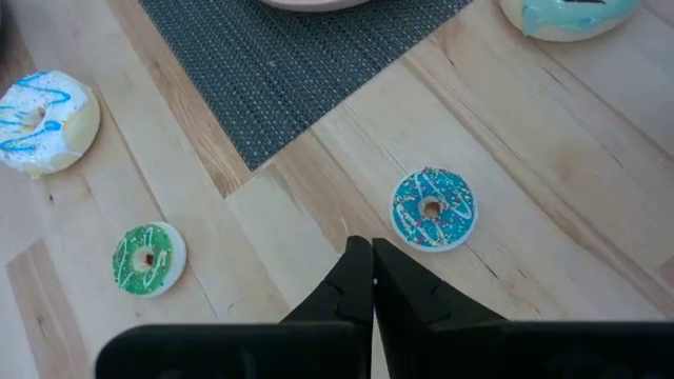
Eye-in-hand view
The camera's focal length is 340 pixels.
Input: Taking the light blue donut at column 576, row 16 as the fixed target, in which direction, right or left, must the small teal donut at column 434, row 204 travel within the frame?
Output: Right.
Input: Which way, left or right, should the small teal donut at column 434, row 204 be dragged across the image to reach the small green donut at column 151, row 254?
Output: Left.
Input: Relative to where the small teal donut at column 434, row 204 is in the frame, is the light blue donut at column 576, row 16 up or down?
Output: Up.
